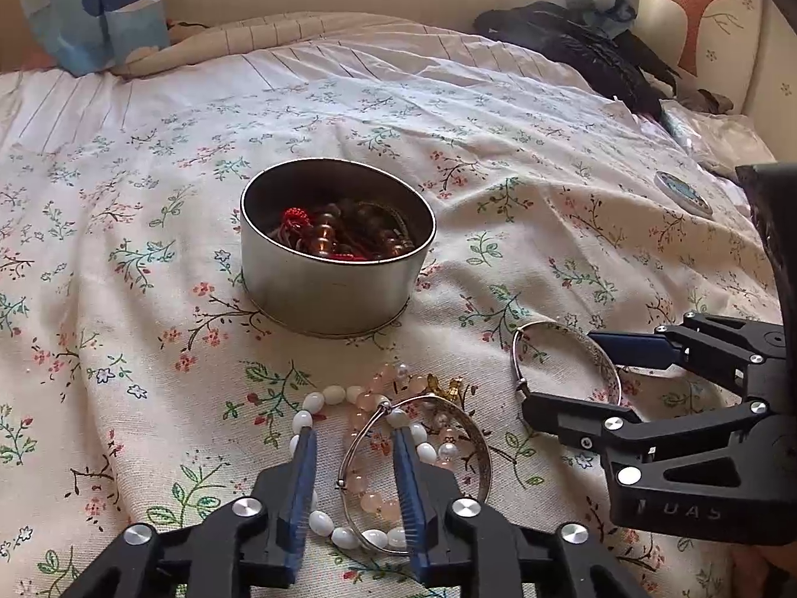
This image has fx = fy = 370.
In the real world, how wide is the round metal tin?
87 mm.
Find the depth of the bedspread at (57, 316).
182 mm.
